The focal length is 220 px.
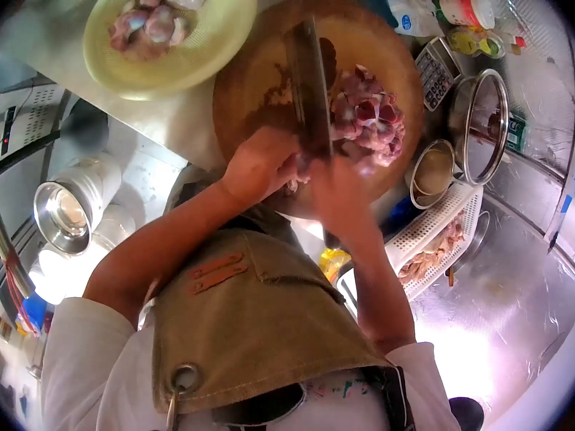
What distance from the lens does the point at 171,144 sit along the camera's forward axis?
12.71 inches

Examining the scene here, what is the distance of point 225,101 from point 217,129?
0.045 m

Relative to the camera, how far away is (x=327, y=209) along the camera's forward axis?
0.896 ft

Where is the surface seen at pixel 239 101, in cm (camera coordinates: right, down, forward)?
(-6.9, -16.6, 28.7)

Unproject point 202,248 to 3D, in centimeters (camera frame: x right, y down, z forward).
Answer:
(-11.5, 4.4, 28.2)

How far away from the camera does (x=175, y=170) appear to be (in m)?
1.127

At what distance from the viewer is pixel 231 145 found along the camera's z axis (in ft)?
1.049

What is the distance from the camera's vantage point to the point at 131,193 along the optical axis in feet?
3.280

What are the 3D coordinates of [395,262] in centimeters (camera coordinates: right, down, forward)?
(28.2, 12.5, 52.0)

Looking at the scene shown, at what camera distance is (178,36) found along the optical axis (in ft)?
0.718

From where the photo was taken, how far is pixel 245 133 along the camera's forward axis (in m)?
0.315

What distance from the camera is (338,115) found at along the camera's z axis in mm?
330

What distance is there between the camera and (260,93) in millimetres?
287
